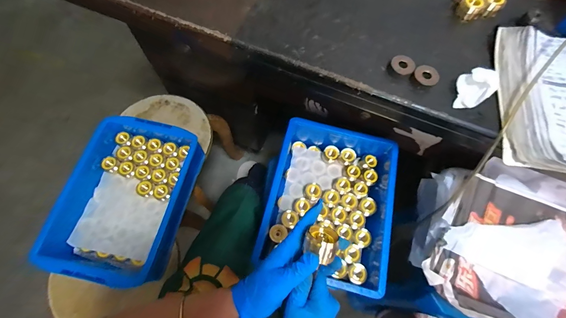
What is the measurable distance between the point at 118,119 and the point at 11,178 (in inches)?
41.81

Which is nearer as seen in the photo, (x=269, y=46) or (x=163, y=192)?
(x=269, y=46)

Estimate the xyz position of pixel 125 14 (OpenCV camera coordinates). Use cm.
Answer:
(-35.5, -32.6, 59.8)

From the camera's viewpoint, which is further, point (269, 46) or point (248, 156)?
point (248, 156)

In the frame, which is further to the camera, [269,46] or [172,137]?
[172,137]

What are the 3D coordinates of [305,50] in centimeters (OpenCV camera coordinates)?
(3.9, -19.1, 46.6)

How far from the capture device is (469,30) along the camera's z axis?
0.498 m

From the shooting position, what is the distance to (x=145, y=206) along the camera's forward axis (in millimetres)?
633

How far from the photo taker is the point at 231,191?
66.8 centimetres

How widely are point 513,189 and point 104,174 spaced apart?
0.890 m

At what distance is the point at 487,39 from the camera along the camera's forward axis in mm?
489

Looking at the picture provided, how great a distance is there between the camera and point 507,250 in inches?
19.46

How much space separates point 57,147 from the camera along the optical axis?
4.291ft

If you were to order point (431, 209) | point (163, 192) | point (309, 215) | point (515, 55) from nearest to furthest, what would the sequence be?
point (309, 215) → point (515, 55) → point (431, 209) → point (163, 192)

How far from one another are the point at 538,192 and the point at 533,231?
0.085 meters

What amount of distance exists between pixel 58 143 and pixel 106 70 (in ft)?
1.398

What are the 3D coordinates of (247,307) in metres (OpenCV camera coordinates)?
(-0.042, 0.180, 0.320)

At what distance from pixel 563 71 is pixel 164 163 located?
810mm

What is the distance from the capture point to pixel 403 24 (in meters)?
0.496

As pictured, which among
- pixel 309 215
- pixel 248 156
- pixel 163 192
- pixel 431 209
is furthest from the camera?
pixel 248 156

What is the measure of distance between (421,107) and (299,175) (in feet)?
1.068

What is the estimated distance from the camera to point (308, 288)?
33.2 cm

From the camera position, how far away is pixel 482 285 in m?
0.504
